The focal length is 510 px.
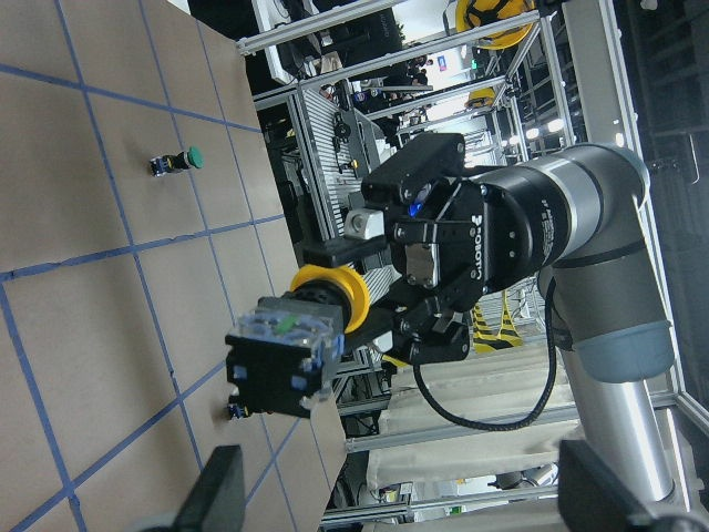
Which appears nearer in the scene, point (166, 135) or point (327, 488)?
point (166, 135)

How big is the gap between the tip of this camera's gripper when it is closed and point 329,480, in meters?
1.294

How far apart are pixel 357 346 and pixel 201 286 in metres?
0.679

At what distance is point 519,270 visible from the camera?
0.353 meters

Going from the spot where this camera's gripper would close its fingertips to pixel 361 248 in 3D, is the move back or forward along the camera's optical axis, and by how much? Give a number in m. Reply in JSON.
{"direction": "forward", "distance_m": 0.135}

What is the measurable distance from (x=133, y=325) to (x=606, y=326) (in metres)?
0.604

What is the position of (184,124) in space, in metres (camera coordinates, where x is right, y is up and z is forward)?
(-0.338, 0.280, 1.002)

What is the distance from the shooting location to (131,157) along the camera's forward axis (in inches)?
31.76

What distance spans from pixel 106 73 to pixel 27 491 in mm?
598

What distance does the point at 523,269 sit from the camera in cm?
35.2

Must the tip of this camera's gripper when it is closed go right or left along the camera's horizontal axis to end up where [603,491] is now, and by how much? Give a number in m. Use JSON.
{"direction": "right", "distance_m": 0.044}

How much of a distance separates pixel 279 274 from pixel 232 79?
50.7 cm

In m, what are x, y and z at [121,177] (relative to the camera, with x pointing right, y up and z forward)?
(-0.356, 0.136, 0.773)

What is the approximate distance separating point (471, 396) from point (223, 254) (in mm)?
1425

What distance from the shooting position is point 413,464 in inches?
87.90

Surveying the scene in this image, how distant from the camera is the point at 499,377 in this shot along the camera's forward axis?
2.129 meters

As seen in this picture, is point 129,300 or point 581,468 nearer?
point 581,468

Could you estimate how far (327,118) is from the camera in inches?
91.03

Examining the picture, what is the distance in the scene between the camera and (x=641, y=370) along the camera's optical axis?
1.386ft

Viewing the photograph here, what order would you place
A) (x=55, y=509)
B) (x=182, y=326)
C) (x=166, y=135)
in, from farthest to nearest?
(x=166, y=135)
(x=182, y=326)
(x=55, y=509)

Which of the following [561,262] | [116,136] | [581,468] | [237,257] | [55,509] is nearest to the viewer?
[581,468]

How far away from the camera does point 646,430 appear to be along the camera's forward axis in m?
0.513

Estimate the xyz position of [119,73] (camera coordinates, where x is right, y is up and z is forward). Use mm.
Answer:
(-384, 313, 826)

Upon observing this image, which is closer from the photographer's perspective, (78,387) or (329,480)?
(78,387)

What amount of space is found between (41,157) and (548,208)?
59.4 cm

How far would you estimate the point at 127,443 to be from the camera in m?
0.665

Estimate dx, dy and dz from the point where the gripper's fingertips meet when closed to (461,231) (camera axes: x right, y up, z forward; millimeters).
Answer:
(53, 81, 165)
